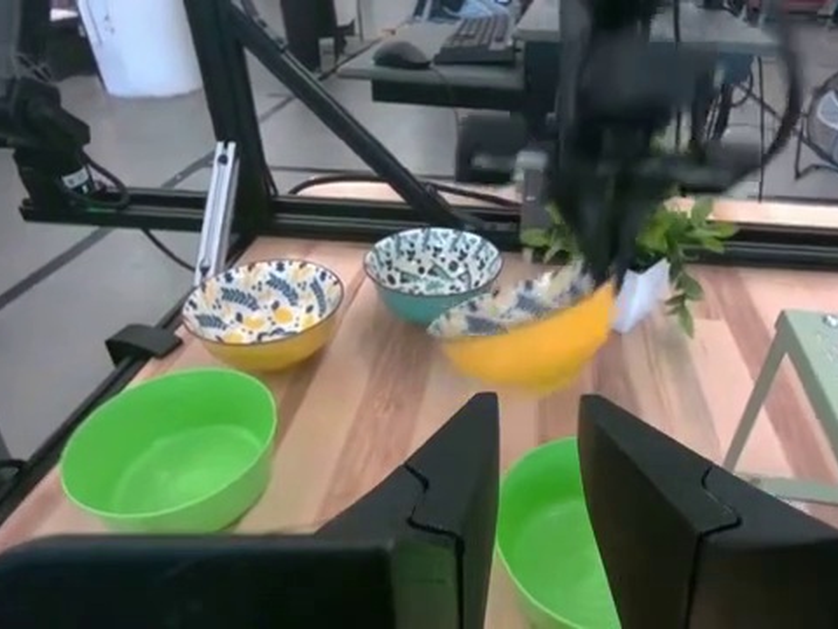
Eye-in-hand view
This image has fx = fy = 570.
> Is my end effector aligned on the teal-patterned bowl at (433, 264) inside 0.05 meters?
No
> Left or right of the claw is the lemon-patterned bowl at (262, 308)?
Left
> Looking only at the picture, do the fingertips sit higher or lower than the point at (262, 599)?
Higher
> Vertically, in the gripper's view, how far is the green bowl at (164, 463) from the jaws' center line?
Down: 0.166 meters
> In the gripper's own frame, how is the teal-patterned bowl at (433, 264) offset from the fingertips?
Left: 0.060 meters; down: 0.086 meters; forward: 0.434 meters
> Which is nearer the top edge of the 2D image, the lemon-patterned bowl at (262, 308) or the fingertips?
The lemon-patterned bowl at (262, 308)
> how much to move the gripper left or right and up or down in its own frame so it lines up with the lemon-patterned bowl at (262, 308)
Left: 0.202 meters; down: 0.106 meters
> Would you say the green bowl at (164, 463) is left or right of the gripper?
Left
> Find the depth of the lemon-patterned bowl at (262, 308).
0.489 meters
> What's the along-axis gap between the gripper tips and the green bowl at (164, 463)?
0.222 meters
